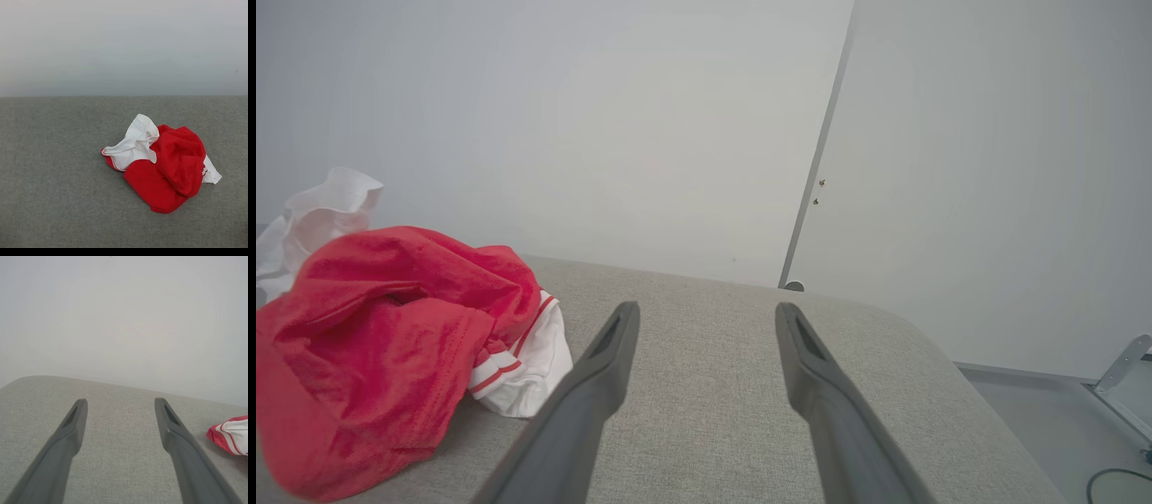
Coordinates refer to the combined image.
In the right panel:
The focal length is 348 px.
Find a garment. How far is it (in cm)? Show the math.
Pixel: (381, 337)
Edges: (344, 236), (438, 443)
Size in pixels = sqrt((438 - 344)^2 + (443 - 236)^2) = 227 px
Physical size: about 13.0 cm
Depth = focal length * physical size / size in pixels = 348 * 13.0 / 227 = 19.9 cm
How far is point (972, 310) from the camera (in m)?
0.752
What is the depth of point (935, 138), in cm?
60.6
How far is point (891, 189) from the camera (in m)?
0.647
